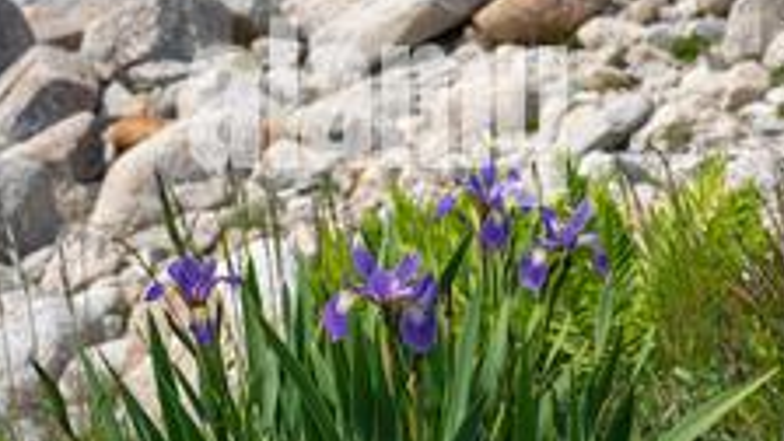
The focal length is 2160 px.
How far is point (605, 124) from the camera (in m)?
8.203
